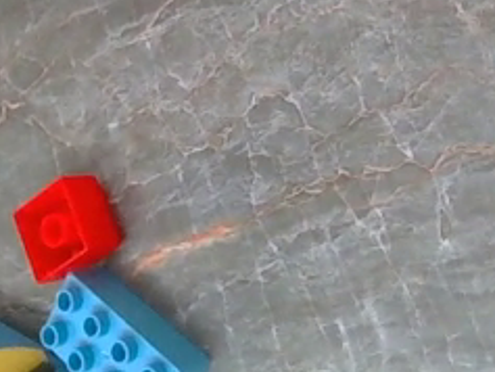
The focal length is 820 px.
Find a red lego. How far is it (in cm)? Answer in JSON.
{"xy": [67, 224], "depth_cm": 31.7}
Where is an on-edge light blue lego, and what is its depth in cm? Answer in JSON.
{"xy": [140, 366], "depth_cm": 29.5}
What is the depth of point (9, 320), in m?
0.359
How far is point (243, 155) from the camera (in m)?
0.303
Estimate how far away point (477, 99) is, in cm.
25.9
